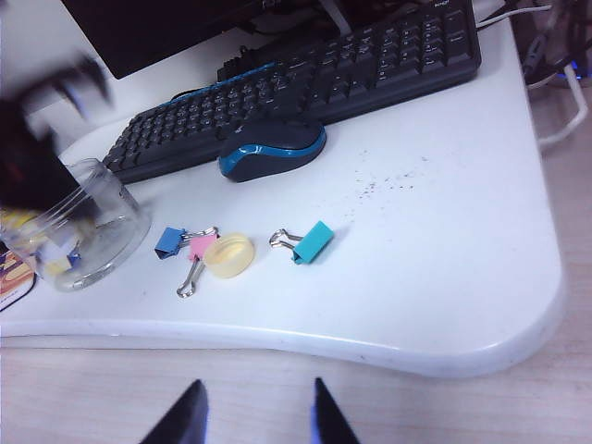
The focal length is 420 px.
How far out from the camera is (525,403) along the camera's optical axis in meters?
0.198

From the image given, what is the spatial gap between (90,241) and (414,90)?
0.299 meters

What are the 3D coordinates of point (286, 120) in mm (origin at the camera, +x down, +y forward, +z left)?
(-84, 355, 13)

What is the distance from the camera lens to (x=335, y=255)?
0.805 ft

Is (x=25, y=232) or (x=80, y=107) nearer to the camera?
(x=25, y=232)

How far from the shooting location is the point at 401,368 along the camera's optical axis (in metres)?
0.188

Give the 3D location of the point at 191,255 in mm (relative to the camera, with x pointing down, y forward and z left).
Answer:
(25, 304, 79)

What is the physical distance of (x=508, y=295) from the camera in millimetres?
180

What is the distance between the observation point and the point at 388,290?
0.209 m

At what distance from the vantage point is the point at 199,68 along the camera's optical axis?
655 millimetres

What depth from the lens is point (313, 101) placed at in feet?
1.257

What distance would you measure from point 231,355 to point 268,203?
0.375 ft

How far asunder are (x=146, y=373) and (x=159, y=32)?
0.408m

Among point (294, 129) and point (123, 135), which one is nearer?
point (294, 129)

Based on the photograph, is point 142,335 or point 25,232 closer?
point 142,335

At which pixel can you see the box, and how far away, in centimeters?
(112,227), 37.7 centimeters

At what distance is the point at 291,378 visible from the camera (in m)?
0.265

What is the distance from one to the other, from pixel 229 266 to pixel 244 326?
0.049 meters
